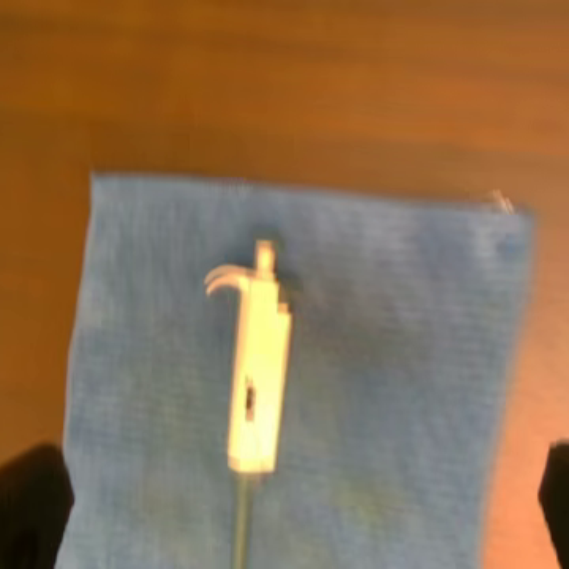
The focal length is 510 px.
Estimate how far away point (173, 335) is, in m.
0.344
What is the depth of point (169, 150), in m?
0.341
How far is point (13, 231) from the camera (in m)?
0.366
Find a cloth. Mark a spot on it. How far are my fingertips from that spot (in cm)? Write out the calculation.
Where the fingertips would meet: at (293, 475), depth ≈ 9.6 cm
Cloth: at (403, 271), depth ≈ 31.4 cm
Forward = object depth - fingertip depth = 31.4 - 9.6 = 21.8 cm
Right of the fingertips ≈ 6.8 cm
Down from the fingertips ≈ -4.5 cm
Straight-line distance = sqrt(forward^2 + right^2 + down^2) = sqrt(21.8^2 + 6.8^2 + (-4.5)^2) = 23.3 cm
